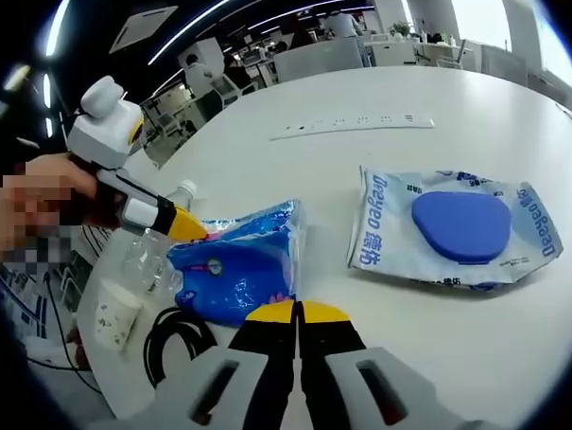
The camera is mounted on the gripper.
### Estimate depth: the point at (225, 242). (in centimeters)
15.1

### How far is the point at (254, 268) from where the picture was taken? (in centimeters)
15.0

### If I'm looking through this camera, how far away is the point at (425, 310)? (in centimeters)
10.5

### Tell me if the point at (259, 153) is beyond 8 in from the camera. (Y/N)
Y

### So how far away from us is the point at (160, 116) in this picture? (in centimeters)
347.5

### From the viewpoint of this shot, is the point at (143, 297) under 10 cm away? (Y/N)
N

